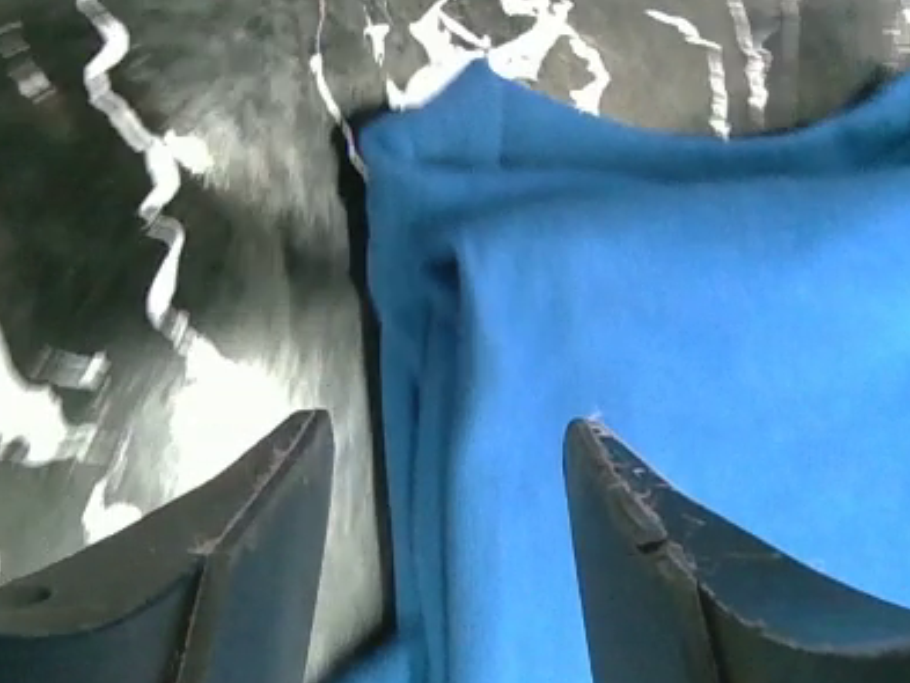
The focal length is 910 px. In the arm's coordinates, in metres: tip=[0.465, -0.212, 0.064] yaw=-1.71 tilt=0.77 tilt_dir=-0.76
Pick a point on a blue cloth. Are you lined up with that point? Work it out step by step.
Blue cloth: pixel (850, 325)
Where the gripper would land, going straight down: (339, 361)
Gap right in the picture ≈ 0.119 m
Gap up in the picture ≈ 0.002 m
Picture right, in the arm's axes = (cos(yaw), sin(yaw)) = (cos(-1.71), sin(-1.71)) = (-0.139, -0.990)
Picture up, in the arm's axes = (-sin(yaw), cos(yaw)) = (0.990, -0.139)
Move = gap right × picture right + gap up × picture up = 0.119 × (-0.139, -0.990) + 0.002 × (0.990, -0.139) = (-0.015, -0.118) m
Target = tip + move = (0.465, -0.212) + (-0.015, -0.118) = (0.450, -0.330) m
Length of the move = √((-0.015)² + (-0.118)²) = 0.119 m
Lined up (within 0.02 m)? 0.119 ≥ 0.02, so no
